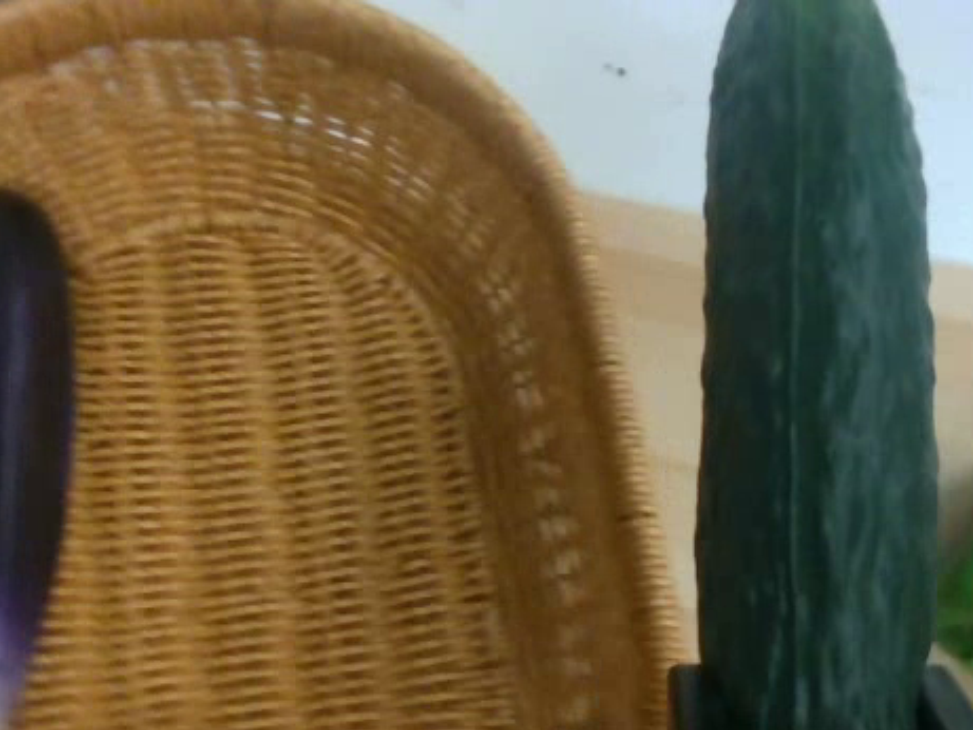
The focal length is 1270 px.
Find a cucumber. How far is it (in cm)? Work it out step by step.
Position in the image: (817, 473)
Edges: (701, 465), (936, 465)
Span in the image = 936 - 701 = 235 px
Physical span ≈ 2.9 cm
Depth = focal length · physical span / span in the image = 1270 · 2.9 / 235 = 15.7 cm
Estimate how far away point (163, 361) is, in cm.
41.5
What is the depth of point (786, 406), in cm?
15.5
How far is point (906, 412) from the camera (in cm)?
15.7
